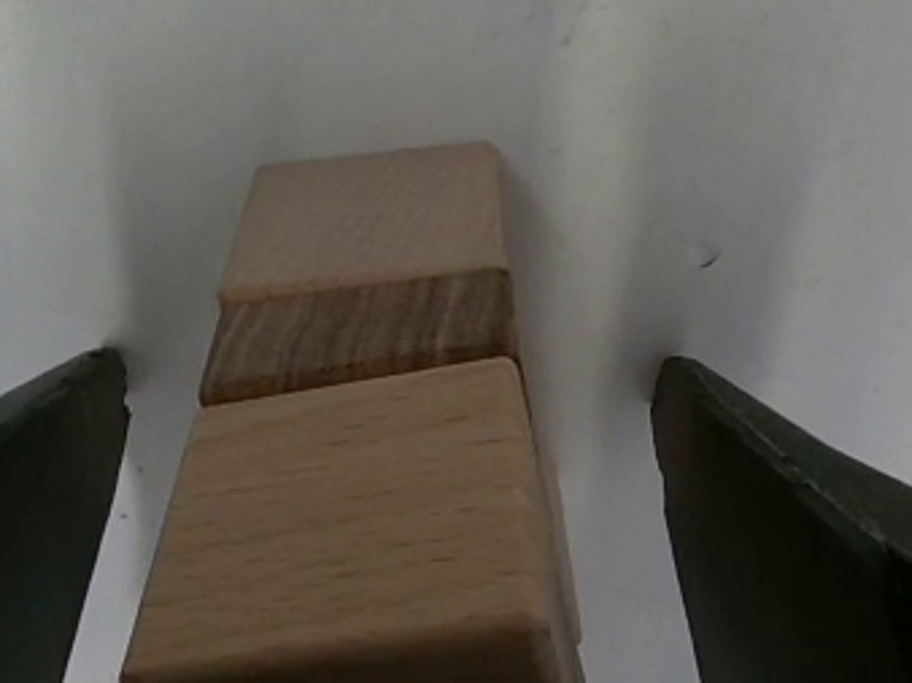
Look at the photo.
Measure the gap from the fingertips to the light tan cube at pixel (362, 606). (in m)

0.076 metres

